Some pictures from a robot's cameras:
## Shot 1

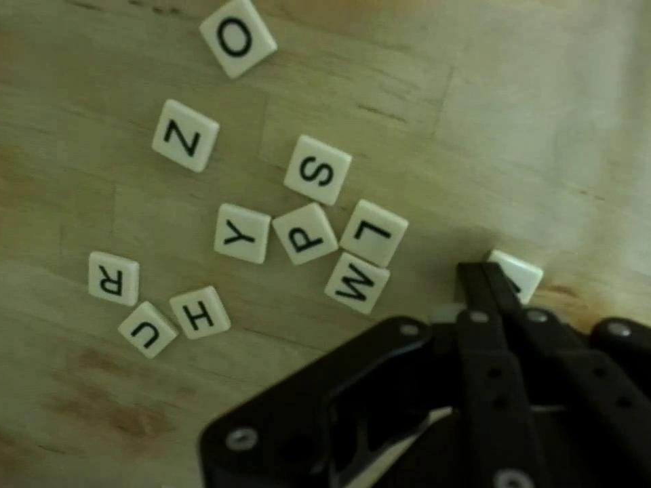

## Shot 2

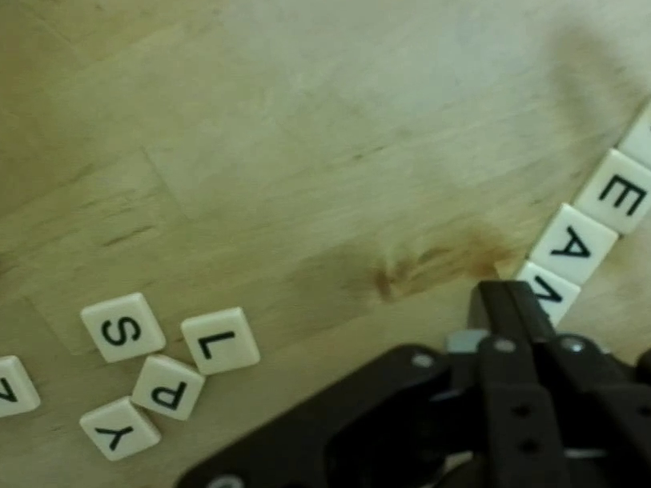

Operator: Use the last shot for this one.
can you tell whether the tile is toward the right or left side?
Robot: right
